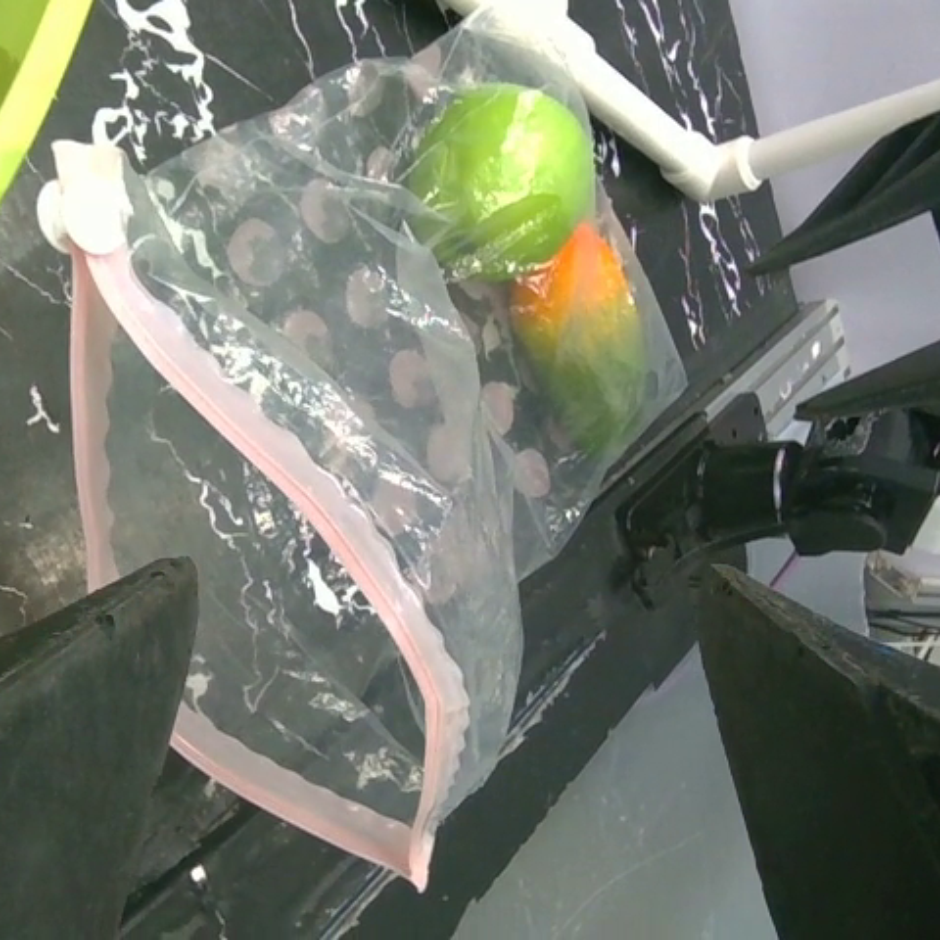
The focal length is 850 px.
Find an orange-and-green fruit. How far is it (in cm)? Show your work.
Position in the image: (578, 328)
Endpoints: (535, 371), (639, 317)
Apparent size = √((639 - 535)² + (371 - 317)²) = 117 px
Actual size ≈ 5.7 cm
Depth = focal length × actual size / apparent size = 850 × 5.7 / 117 = 41.4 cm
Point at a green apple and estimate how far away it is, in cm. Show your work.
Position in the image: (504, 155)
Endpoints: (501, 85), (501, 279)
Apparent size = 279 - 85 = 194 px
Actual size ≈ 7.7 cm
Depth = focal length × actual size / apparent size = 850 × 7.7 / 194 = 33.7 cm
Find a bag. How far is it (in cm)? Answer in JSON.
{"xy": [376, 371], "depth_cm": 36.9}
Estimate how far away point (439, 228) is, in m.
0.343
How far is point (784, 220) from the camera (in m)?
0.727
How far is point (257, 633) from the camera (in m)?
0.322
